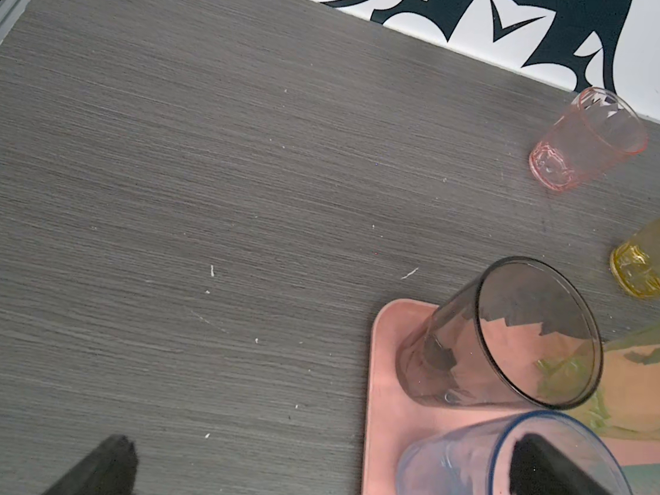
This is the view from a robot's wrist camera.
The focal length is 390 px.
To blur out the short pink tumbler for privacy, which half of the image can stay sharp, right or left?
left

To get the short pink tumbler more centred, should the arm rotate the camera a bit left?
no

